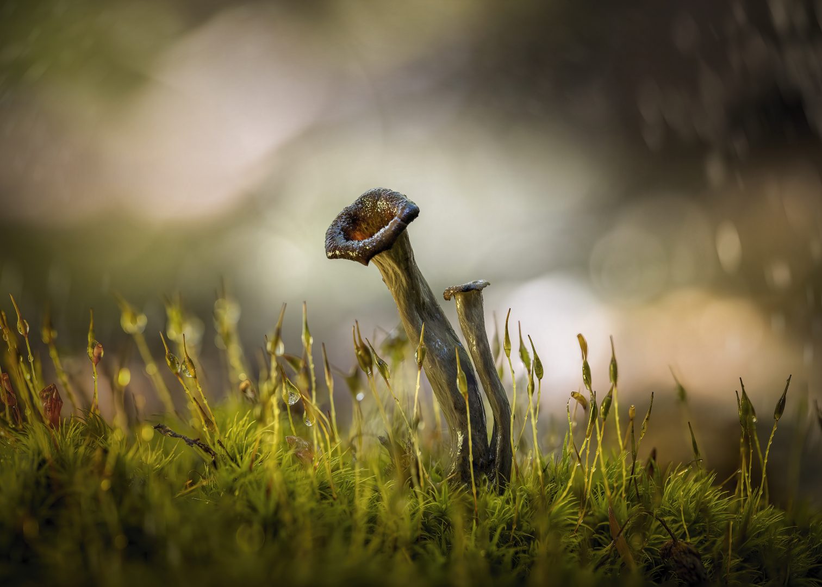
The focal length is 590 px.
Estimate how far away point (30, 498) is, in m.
0.055
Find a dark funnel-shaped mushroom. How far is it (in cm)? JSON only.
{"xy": [414, 308], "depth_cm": 7.1}
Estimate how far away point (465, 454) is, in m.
0.070
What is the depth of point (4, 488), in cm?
5.5
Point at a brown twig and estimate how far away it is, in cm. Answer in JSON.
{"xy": [188, 442], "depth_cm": 6.4}
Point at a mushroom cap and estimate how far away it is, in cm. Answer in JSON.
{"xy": [369, 225], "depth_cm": 7.1}
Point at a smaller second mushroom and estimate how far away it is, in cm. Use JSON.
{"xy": [486, 372], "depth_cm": 7.3}
